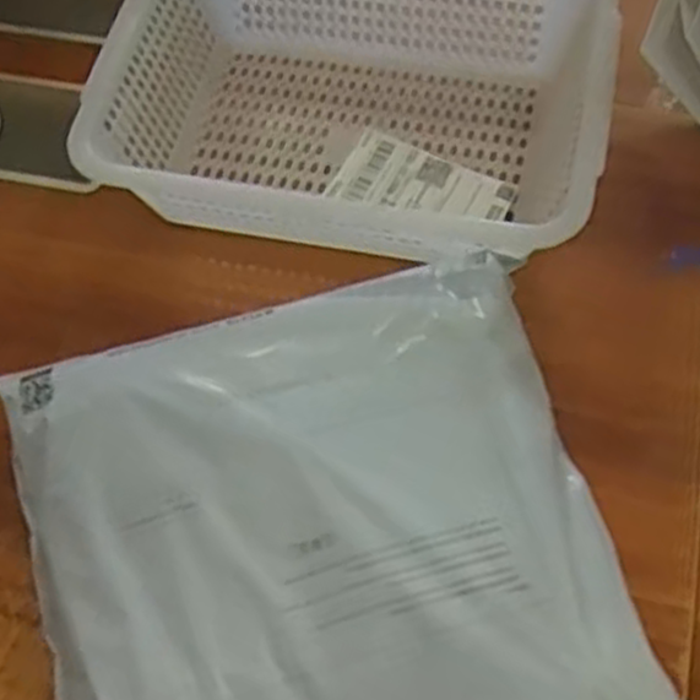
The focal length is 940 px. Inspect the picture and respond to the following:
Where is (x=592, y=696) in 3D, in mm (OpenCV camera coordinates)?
(120, 172, 469)

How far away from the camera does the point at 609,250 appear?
0.676m

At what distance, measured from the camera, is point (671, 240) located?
2.229 ft

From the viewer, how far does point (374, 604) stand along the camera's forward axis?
498mm

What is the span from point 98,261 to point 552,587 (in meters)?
0.413

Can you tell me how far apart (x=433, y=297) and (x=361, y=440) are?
108 millimetres

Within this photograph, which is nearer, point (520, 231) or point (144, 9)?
point (520, 231)

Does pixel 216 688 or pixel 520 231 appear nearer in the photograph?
pixel 216 688

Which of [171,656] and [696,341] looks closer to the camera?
[171,656]

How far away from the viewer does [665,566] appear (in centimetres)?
57.6

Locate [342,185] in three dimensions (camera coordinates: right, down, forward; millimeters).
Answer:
(-6, -125, 714)

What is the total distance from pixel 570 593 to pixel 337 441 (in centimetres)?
15.0

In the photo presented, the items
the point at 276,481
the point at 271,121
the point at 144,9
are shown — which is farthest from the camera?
the point at 271,121

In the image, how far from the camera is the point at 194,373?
57.4cm

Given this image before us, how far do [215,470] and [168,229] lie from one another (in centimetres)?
24.0

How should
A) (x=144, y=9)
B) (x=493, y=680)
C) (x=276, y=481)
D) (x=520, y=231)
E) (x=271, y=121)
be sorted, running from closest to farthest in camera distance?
1. (x=493, y=680)
2. (x=276, y=481)
3. (x=520, y=231)
4. (x=144, y=9)
5. (x=271, y=121)

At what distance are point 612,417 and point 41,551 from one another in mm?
366

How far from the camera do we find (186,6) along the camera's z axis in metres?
0.730

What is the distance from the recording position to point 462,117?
2.450 feet

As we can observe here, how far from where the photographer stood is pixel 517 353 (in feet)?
1.871

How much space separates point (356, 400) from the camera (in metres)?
0.551

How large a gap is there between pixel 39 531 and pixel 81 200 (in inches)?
10.79

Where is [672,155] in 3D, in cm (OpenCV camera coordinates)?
(24.6, -14.9, 71.4)
